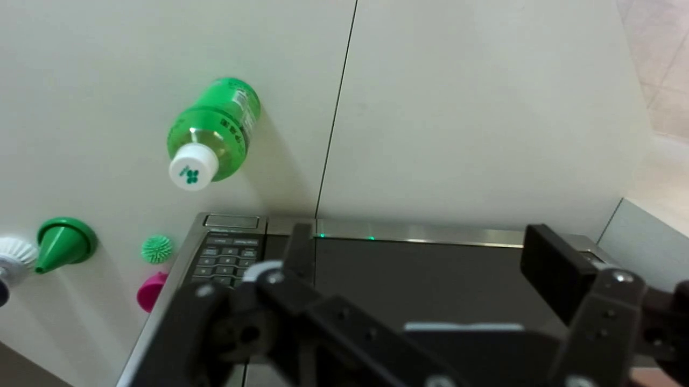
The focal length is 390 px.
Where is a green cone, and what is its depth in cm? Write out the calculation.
Location: (65, 235)
Edge pixels: (54, 219), (68, 263)
Apparent size = √((68 - 54)² + (263 - 219)²) = 46 px
True size ≈ 6.1 cm
Depth = focal length · true size / apparent size = 390 · 6.1 / 46 = 51.7 cm
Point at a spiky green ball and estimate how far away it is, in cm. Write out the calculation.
Location: (156, 249)
Edge pixels: (156, 235), (156, 264)
Apparent size = 264 - 235 = 29 px
True size ≈ 3.9 cm
Depth = focal length · true size / apparent size = 390 · 3.9 / 29 = 52.4 cm
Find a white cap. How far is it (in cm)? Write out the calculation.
Location: (192, 170)
Edge pixels: (181, 187), (206, 146)
Apparent size = √((206 - 181)² + (187 - 146)²) = 48 px
True size ≈ 3.6 cm
Depth = focal length · true size / apparent size = 390 · 3.6 / 48 = 29.2 cm
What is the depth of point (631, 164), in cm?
56.6
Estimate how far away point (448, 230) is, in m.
0.557
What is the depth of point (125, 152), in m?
0.485
